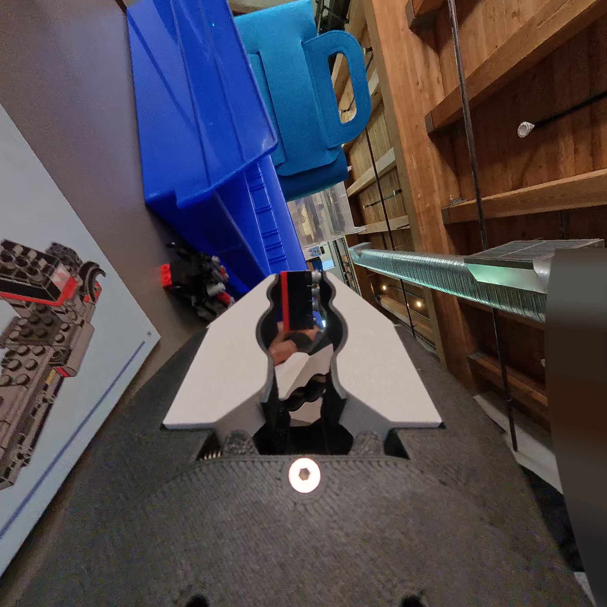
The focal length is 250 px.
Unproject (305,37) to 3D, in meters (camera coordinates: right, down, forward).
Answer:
(0.004, -0.496, 0.475)

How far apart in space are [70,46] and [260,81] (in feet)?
1.410

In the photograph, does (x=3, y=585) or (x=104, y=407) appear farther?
(x=104, y=407)

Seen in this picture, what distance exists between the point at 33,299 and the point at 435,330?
489.2cm

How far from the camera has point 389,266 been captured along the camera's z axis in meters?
4.660

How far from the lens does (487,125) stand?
2887mm

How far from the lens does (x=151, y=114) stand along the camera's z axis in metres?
0.207

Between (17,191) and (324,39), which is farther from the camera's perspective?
(324,39)

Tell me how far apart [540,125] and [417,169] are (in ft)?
4.688

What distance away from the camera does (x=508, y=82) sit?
2.464 metres

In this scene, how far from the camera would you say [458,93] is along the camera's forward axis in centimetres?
275.9

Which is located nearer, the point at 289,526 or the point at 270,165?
the point at 289,526

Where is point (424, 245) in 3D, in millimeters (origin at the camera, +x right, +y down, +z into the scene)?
(1834, -882, 3873)

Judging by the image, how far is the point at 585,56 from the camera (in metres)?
1.925

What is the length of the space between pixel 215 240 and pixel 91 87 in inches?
4.59

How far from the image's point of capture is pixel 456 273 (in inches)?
108.20

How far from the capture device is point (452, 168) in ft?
11.884
